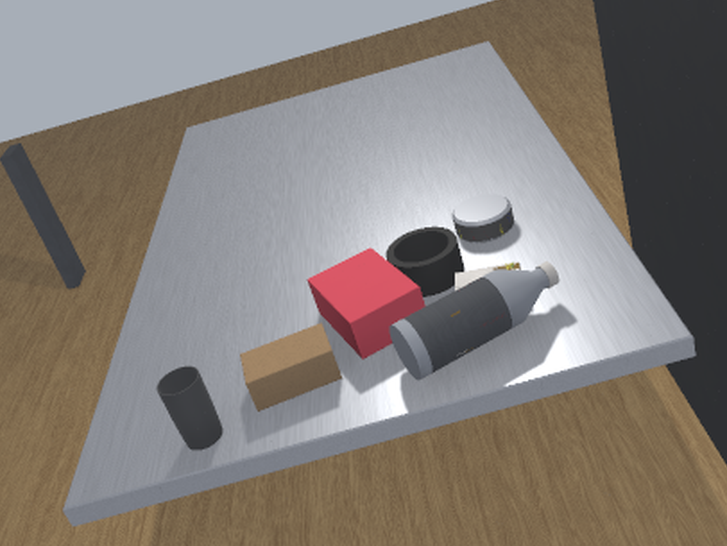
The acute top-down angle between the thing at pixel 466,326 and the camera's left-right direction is 25 degrees.
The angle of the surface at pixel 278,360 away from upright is 89 degrees.
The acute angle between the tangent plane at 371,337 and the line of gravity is 0 degrees.
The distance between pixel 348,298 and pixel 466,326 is 17 centimetres.
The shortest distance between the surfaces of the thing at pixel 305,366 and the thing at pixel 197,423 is 4 centimetres.
